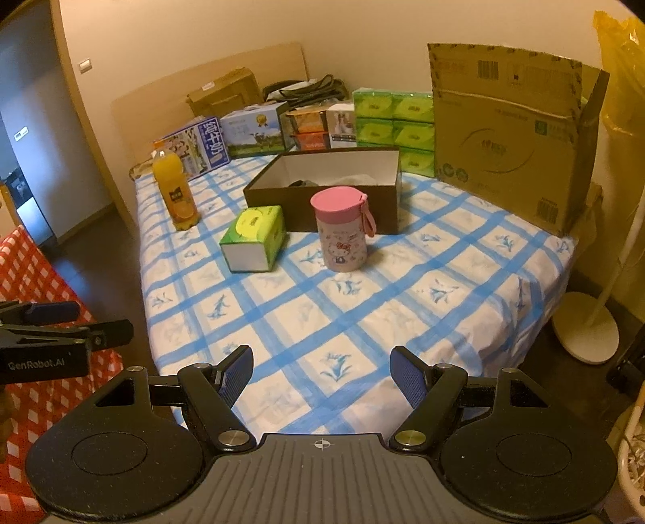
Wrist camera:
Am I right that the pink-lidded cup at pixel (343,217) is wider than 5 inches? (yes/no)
no
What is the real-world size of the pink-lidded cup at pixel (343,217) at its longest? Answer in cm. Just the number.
15.7
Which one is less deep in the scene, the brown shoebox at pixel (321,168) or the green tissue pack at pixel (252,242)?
green tissue pack
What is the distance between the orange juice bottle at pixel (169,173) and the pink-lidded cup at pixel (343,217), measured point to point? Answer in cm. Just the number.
53.5
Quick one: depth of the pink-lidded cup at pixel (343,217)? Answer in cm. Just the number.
49.4
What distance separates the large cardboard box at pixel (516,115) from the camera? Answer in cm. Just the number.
46.9
